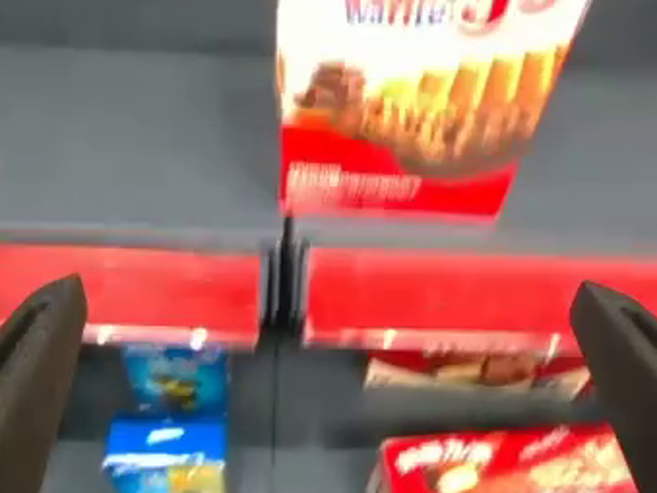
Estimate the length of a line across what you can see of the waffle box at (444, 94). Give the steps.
Real size ≈ 9.6 cm
Endpoints: (278, 94), (549, 94)
Size in the image = 549 − 278 = 271 px
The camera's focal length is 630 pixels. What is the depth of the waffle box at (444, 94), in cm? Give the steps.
Depth = focal length × real size ÷ size in the image = 630 × 9.6 ÷ 271 = 22.3 cm
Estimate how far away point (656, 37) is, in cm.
36.5
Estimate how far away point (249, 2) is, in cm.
39.8
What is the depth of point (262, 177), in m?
0.304
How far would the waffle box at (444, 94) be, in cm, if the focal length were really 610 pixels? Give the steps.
Depth = focal length × real size ÷ size in the image = 610 × 9.6 ÷ 271 = 21.6 cm
